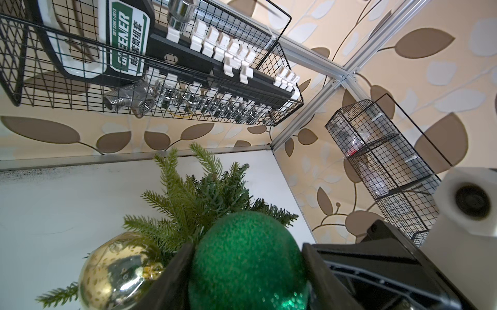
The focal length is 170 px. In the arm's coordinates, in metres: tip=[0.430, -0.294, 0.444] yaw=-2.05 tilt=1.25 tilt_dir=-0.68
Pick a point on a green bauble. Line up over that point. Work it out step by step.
Green bauble: pixel (247, 257)
Where the gripper would land: (248, 252)
Gap right in the image: about -0.014 m
Gap up in the image: about -0.008 m
Image right, in the arm's axes = (cos(yaw), sin(yaw)) = (cos(-2.05), sin(-2.05)) = (-0.461, -0.887)
Image up, in the arm's axes = (-sin(yaw), cos(yaw)) = (0.887, -0.461)
Move = gap right * image right + gap up * image up = -0.014 * (-0.461, -0.887) + (-0.008) * (0.887, -0.461) = (-0.001, 0.016) m
New position = tip + move = (0.430, -0.294) + (-0.001, 0.016) = (0.429, -0.278) m
Distance to move = sqrt((-0.001)^2 + 0.016^2) = 0.016 m
Lined up before the move (within 0.02 m)? 0.016 < 0.02, so yes
